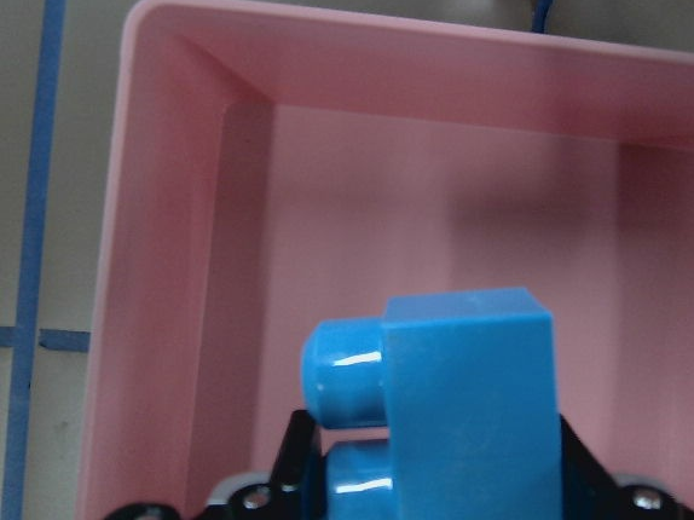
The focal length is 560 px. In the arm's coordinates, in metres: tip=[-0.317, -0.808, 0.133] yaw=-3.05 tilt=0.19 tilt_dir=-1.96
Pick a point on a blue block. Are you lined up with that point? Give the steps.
Blue block: pixel (452, 369)
Going straight down, the gripper lands at: (433, 433)
Gap right in the picture ≈ -0.002 m
Gap up in the picture ≈ 0.026 m
Picture right, in the arm's axes = (cos(yaw), sin(yaw)) = (cos(-3.05), sin(-3.05)) = (-0.996, -0.091)
Picture up, in the arm's axes = (-sin(yaw), cos(yaw)) = (0.091, -0.996)
Move = gap right × picture right + gap up × picture up = -0.002 × (-0.996, -0.091) + 0.026 × (0.091, -0.996) = (0.004, -0.026) m
Goal = tip + move = (-0.317, -0.808) + (0.004, -0.026) = (-0.313, -0.834) m
Length of the move = √(0.004² + (-0.026)²) = 0.026 m
Lined up (within 0.02 m)? 0.026 ≥ 0.02, so no
